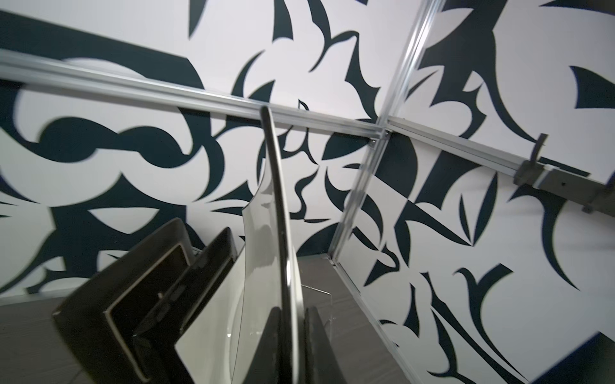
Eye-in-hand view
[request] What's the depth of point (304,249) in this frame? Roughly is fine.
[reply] 730 mm
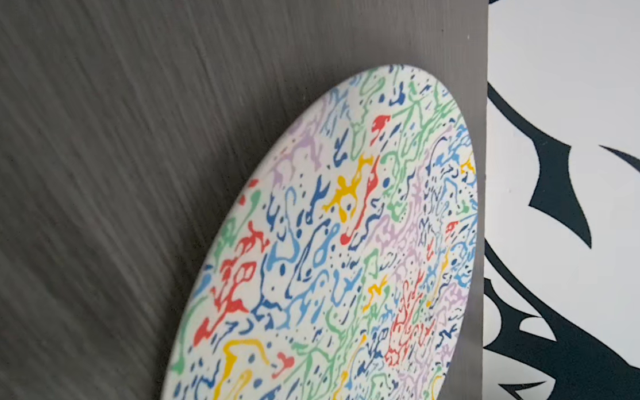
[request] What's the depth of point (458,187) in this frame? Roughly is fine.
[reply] 261 mm
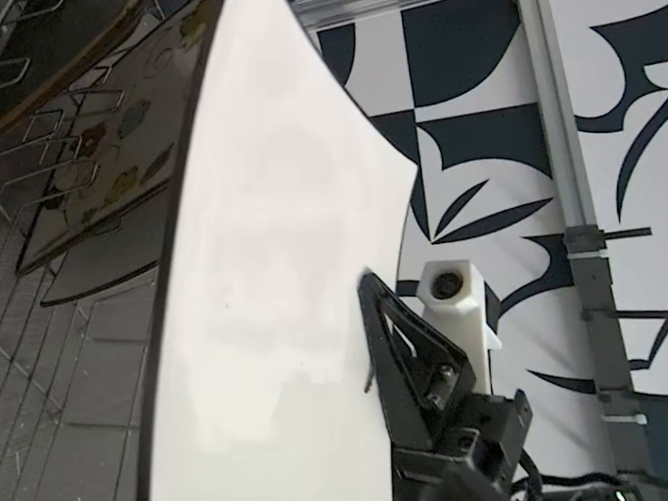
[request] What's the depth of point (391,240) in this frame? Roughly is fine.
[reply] 384 mm
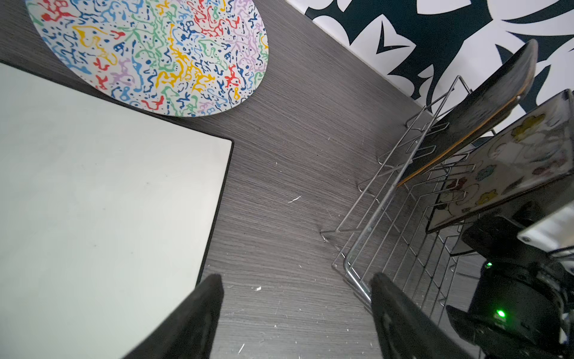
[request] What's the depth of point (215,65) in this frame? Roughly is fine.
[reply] 276 mm
